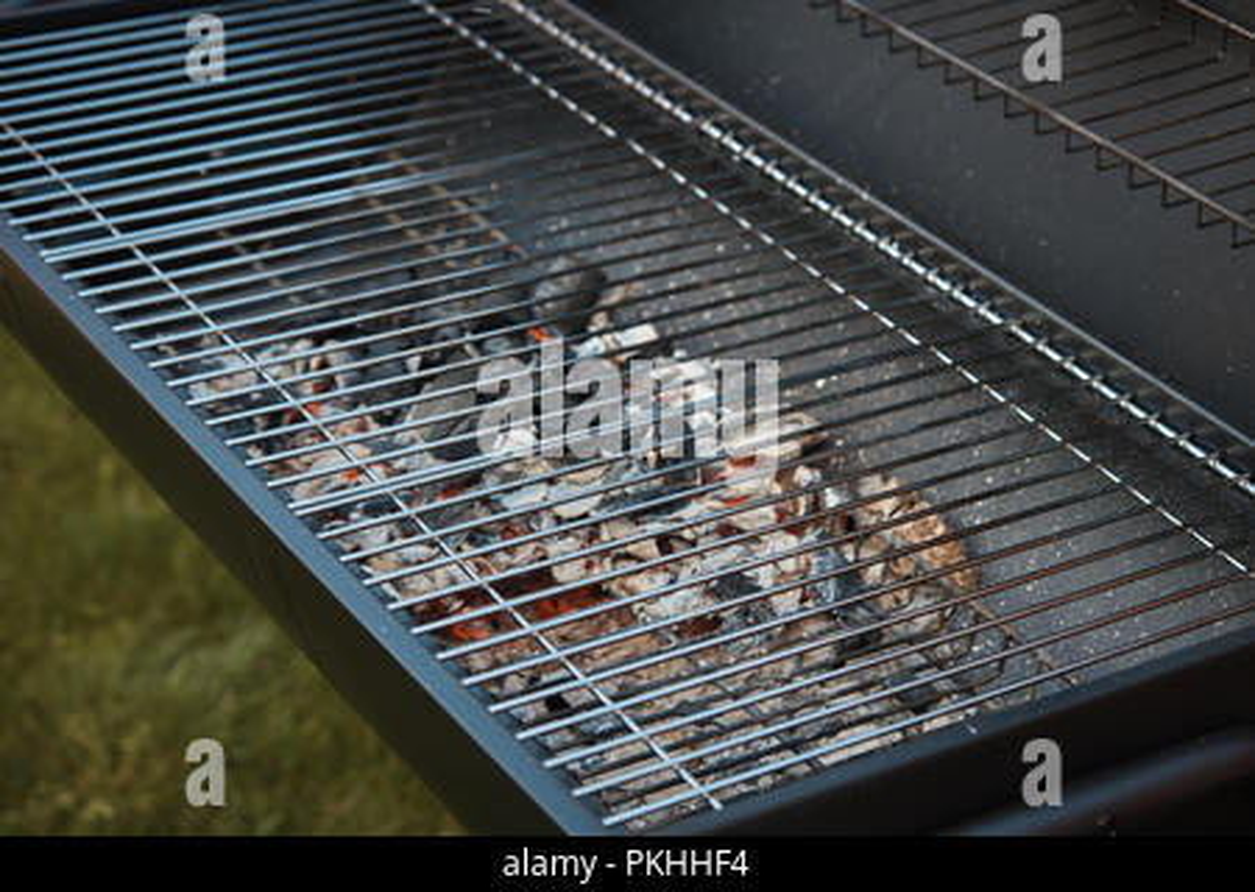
How much extra distance from the camera does the charcoal pile at (603, 531) have compared with the grill grate bar at (849, 603), in meters?

My estimate is 0.19 metres.

How much extra distance from the camera does point (249, 65) have compared with point (1022, 305), in meters?

My estimate is 0.26 metres.

Camera-to-point (882, 93) range, in meters?

Maybe 1.55 metres.

